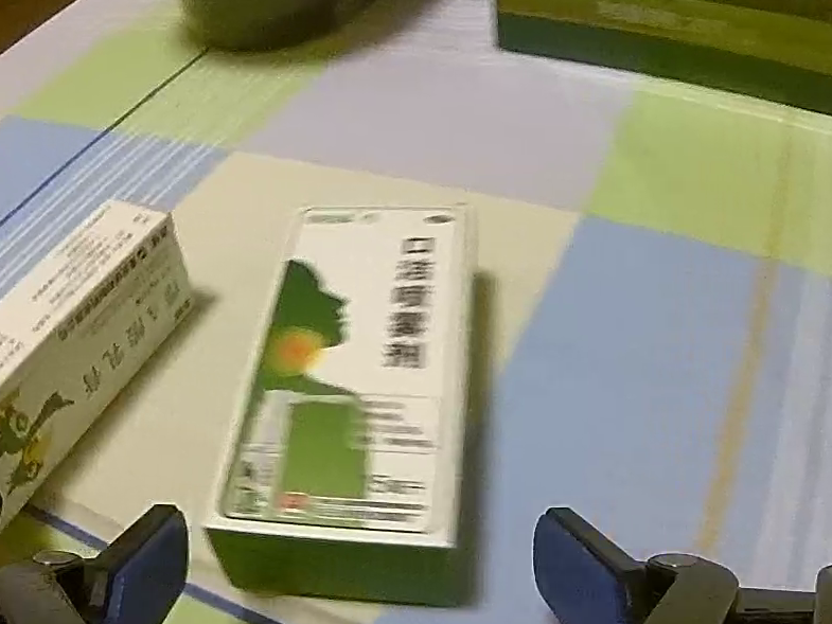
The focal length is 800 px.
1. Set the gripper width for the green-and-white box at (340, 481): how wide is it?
Roughly 5.4 cm
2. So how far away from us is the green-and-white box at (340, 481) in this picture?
Roughly 17.5 cm
